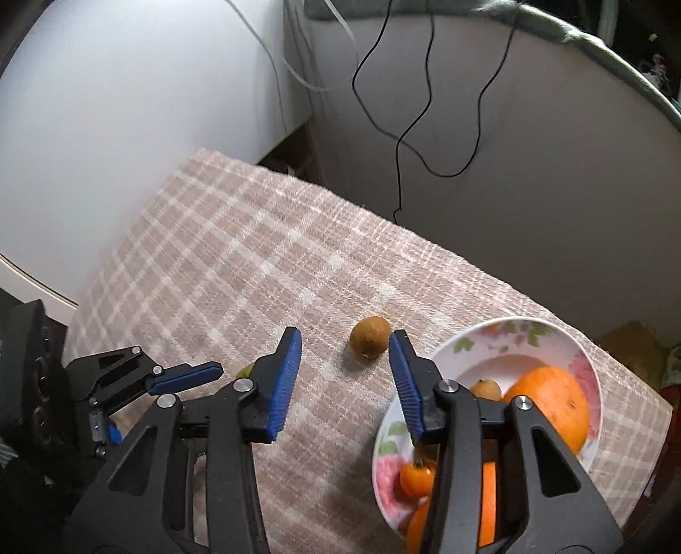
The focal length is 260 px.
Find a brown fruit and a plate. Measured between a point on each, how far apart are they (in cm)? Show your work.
Brown fruit: at (370, 335), depth ≈ 16.5 cm
Plate: at (502, 349), depth ≈ 14.8 cm
Difference across the image ≈ 9.1 cm
Depth difference = 16.5 − 14.8 = 1.7 cm
Total distance = √(difference across the image² + depth difference²) = √(9.1² + 1.7²) = 9.3 cm
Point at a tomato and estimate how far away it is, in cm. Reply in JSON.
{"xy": [417, 477], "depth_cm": 10.6}
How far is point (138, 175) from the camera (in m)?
0.289
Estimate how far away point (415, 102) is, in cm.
35.6
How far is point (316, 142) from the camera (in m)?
0.614
